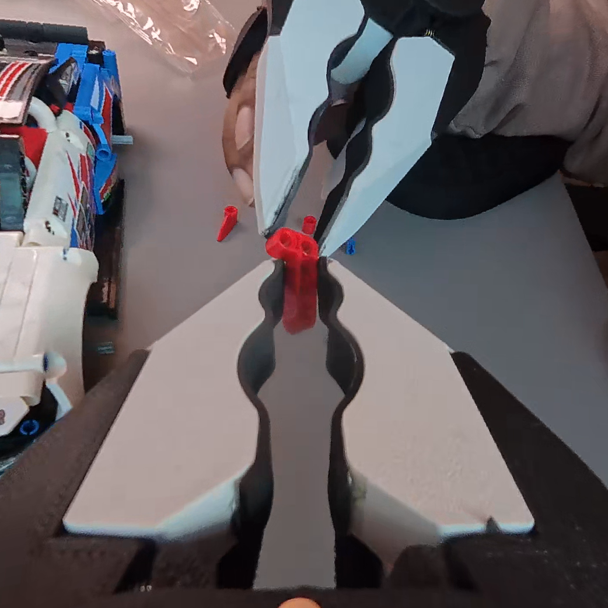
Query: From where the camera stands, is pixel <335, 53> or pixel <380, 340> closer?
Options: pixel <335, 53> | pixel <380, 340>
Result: pixel <380, 340>
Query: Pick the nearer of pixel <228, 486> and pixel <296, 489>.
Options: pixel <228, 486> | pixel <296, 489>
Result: pixel <228, 486>
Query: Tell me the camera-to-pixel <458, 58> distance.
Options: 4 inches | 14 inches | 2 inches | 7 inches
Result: 7 inches
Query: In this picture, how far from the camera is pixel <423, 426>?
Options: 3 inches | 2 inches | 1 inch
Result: 3 inches
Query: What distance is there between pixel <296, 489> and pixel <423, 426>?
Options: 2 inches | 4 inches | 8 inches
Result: 4 inches
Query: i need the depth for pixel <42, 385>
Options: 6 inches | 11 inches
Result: 6 inches
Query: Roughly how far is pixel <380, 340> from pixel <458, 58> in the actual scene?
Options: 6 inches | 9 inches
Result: 6 inches
